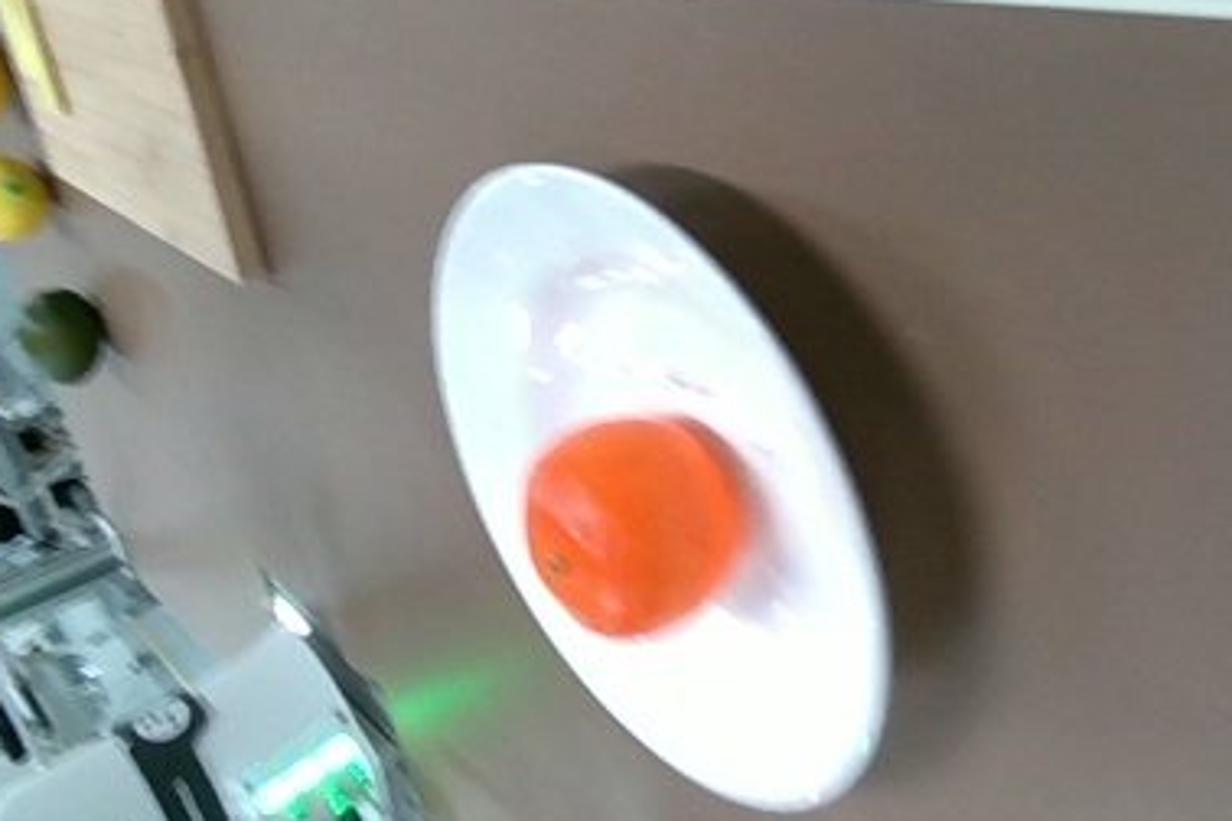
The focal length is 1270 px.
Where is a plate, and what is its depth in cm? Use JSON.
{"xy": [731, 711], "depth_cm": 43.7}
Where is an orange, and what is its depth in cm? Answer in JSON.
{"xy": [637, 526], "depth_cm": 38.3}
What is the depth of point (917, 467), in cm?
34.6
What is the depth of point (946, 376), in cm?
32.4
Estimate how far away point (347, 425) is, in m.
0.68
